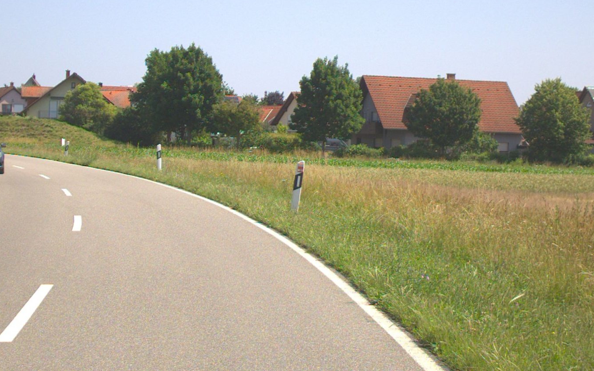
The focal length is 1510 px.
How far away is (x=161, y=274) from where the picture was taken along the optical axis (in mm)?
15905

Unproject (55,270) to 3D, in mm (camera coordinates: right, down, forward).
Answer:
(-2604, 909, 16269)

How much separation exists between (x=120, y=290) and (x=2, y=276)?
1918mm

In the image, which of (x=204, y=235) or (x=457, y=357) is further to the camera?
(x=204, y=235)

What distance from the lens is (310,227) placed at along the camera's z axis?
69.0 ft

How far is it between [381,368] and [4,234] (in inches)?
504

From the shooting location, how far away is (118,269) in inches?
647

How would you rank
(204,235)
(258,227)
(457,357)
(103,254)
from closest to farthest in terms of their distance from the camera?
(457,357) → (103,254) → (204,235) → (258,227)

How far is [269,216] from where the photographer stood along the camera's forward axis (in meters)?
25.2

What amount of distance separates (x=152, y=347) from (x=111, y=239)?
10.3 metres

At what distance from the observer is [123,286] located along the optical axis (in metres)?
14.8

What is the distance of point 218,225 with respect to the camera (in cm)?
2363

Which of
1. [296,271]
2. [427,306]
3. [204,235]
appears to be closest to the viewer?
[427,306]

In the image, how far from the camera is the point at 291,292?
46.8 ft

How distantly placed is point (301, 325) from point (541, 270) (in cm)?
410

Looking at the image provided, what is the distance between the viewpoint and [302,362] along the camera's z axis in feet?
33.0

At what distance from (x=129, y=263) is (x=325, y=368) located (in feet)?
24.7

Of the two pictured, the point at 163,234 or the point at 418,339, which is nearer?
the point at 418,339

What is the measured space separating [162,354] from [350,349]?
1315 mm

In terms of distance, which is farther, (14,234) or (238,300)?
(14,234)

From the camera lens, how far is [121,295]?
1386 cm

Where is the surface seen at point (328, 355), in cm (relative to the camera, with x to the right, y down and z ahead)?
(22, 117, 1049)

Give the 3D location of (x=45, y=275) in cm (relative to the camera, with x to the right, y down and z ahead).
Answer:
(-261, 93, 1563)
